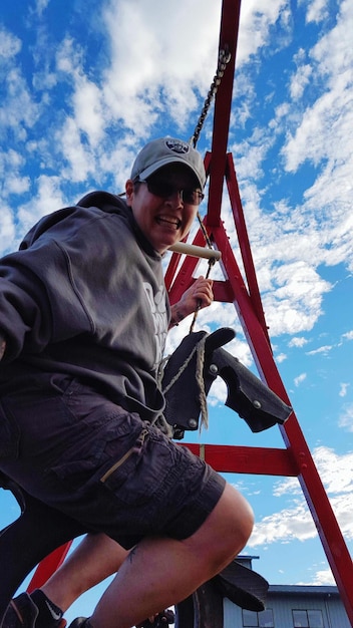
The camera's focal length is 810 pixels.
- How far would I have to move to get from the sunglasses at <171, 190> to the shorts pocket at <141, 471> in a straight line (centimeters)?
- It comes to 73 centimeters.
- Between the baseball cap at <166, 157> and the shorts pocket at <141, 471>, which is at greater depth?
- The baseball cap is the more distant one.
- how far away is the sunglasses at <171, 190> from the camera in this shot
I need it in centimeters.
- Its depth is about 199 centimeters.
